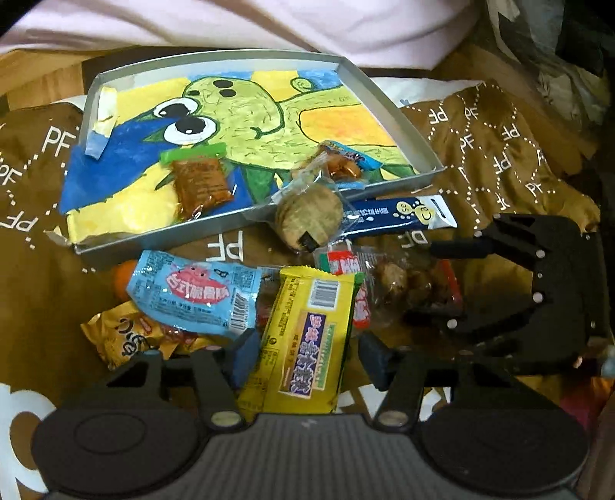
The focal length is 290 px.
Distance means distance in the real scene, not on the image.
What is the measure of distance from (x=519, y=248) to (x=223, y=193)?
0.24 metres

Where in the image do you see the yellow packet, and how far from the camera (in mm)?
(307, 339), 146 mm

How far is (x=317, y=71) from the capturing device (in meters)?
0.35

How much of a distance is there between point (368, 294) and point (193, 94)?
0.29 m

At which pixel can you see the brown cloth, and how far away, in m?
[500,154], 0.334 m

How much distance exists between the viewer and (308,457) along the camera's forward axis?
0.158 ft

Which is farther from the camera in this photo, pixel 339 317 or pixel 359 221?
pixel 359 221

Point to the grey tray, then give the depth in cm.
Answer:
[388,111], 32.1 cm

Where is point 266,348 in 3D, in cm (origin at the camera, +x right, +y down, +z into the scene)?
(-2.3, 4.2, 14.4)

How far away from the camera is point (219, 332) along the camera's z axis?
0.17m

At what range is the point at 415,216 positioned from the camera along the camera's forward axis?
0.856 ft

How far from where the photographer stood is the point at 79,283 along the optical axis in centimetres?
15.4

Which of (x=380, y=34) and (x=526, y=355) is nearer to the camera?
(x=526, y=355)

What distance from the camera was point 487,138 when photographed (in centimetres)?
34.6

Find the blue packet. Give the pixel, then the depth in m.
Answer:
(192,295), 0.176 m

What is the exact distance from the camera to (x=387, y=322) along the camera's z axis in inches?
8.24

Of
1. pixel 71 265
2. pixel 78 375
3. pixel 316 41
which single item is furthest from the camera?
pixel 316 41

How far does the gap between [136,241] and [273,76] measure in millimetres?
296

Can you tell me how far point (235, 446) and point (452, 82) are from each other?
1.885ft

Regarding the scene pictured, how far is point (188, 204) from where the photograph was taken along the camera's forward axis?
204 mm

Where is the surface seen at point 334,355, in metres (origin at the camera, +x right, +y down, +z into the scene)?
(0.012, 0.045, 0.141)
